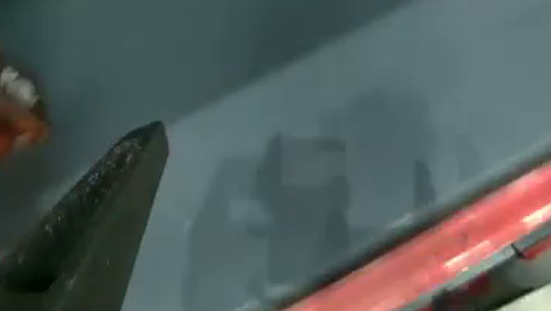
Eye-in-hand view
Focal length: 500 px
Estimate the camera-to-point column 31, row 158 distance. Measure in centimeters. That's 32.1 centimeters.
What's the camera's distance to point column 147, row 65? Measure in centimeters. Close to 33.1 centimeters.
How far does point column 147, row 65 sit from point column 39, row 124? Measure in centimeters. Just about 7.4 centimeters.
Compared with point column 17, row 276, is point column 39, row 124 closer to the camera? no
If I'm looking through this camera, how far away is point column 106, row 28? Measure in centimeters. Looks like 34.6 centimeters.
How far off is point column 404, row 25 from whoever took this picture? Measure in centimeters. Somewhere near 30.9 centimeters.
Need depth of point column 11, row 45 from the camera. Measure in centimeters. It's 35.4 centimeters away.
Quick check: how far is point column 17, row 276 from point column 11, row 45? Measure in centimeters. ~31.7 centimeters
